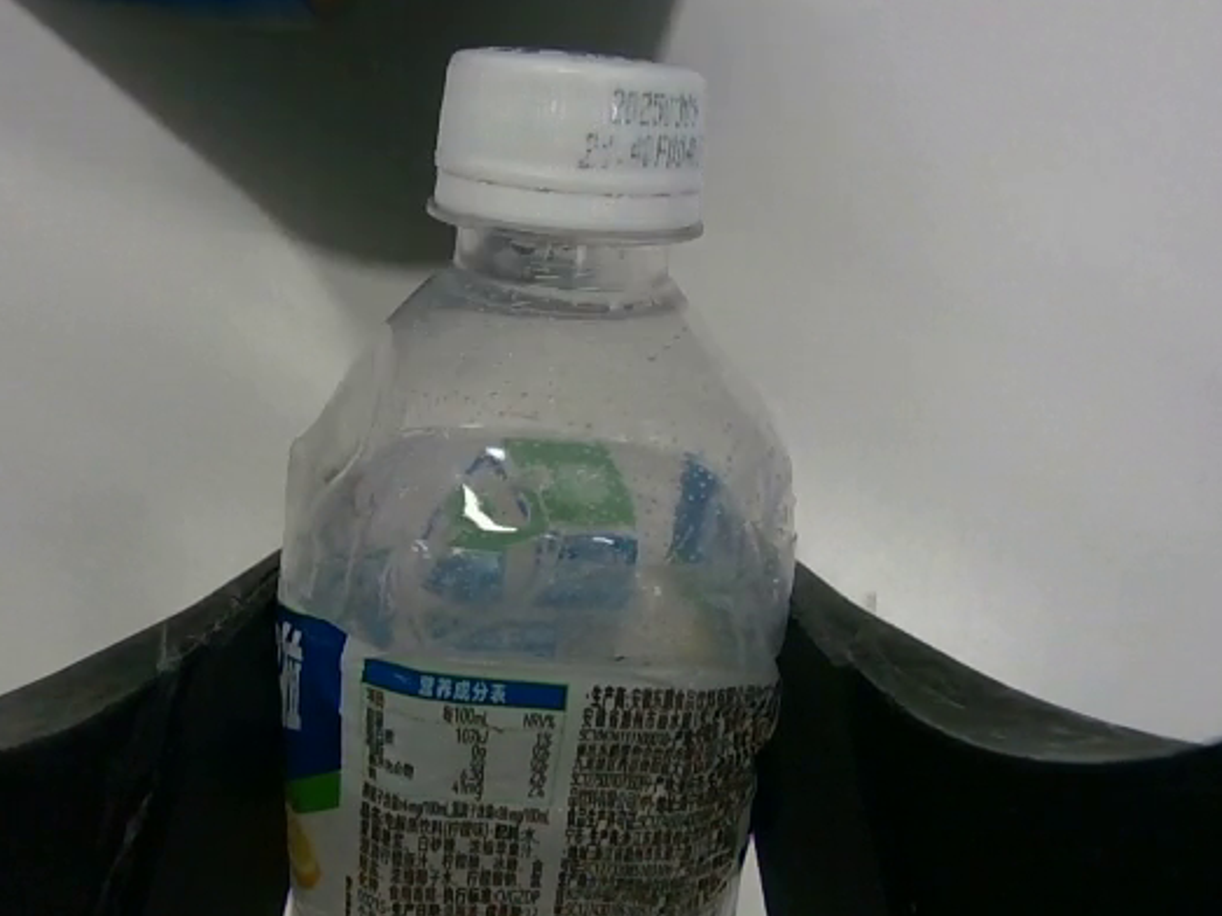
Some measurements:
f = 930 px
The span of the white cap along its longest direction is 28 mm.
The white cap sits 93 mm from the camera.
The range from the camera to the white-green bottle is 89 mm.
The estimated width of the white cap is 18 mm.
